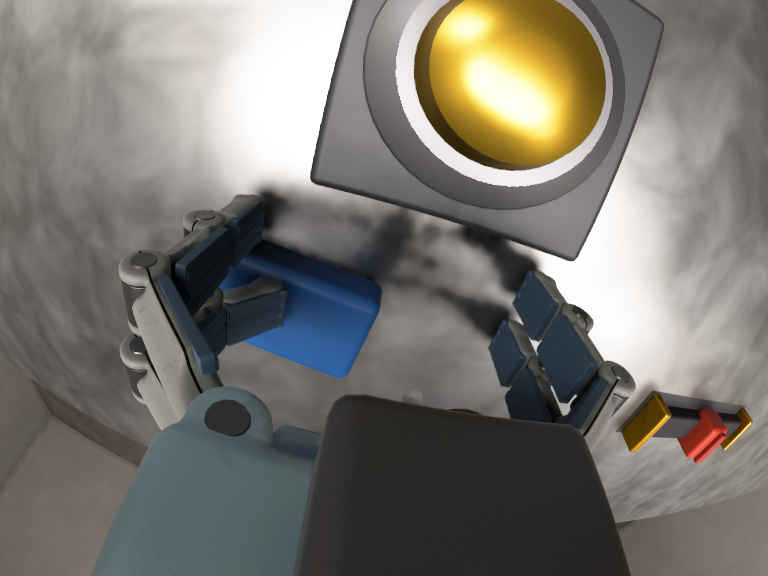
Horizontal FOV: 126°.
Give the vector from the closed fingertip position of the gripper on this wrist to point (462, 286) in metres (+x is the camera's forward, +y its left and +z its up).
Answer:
(0.009, -0.034, -0.001)

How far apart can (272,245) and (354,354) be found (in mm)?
62

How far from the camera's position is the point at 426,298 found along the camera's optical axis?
163 millimetres

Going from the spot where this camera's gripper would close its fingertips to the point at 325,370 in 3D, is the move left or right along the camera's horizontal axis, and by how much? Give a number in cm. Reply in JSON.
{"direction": "left", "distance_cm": 3.0}

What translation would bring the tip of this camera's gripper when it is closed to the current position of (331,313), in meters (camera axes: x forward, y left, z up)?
(-0.005, 0.024, -0.013)

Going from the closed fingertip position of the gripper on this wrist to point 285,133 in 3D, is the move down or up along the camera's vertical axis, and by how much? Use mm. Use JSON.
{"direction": "up", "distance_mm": 61}

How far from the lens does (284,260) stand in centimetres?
14.3

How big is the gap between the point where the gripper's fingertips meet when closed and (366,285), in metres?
0.010

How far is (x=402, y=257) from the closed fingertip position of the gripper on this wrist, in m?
0.013

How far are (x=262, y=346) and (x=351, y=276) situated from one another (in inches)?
2.17

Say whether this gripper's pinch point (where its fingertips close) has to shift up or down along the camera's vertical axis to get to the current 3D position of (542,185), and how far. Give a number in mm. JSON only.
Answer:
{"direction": "up", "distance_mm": 36}

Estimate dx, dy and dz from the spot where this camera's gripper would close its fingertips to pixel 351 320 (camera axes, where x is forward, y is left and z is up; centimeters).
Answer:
(-0.4, 1.6, -1.6)

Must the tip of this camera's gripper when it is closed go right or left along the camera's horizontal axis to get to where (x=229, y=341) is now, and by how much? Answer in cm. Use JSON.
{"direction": "left", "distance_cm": 6.1}

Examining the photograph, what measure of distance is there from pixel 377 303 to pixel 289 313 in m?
0.038

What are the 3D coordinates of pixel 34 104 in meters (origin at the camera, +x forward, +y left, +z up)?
(0.114, 0.216, 0.113)

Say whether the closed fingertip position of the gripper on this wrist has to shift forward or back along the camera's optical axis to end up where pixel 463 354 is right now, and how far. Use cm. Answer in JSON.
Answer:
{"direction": "forward", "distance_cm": 3.0}

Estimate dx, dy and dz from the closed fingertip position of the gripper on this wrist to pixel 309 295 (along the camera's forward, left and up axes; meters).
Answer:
(-0.009, 0.033, -0.005)

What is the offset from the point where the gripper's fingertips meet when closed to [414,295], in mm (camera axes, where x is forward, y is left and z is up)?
(13, -12, -6)

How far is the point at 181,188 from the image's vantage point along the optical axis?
14.3cm

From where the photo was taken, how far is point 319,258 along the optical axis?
0.157 meters
